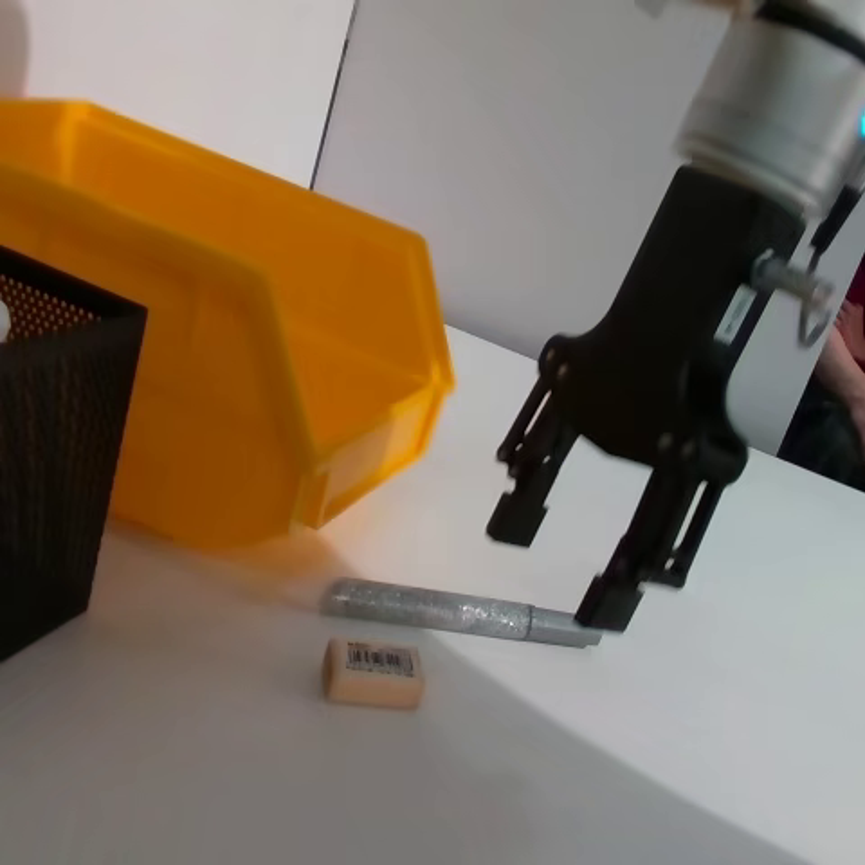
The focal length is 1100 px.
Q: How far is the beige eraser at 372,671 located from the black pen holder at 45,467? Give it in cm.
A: My estimate is 12.2 cm.
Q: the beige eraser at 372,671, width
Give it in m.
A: Looks like 0.022 m.
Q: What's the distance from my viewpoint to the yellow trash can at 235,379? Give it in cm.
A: It's about 39.0 cm away.
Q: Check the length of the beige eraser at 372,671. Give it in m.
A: close to 0.034 m
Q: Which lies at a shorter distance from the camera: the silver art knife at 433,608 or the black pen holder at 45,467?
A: The black pen holder, by the look of it.
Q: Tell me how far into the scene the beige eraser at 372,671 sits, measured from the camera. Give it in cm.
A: It's 37.1 cm away.
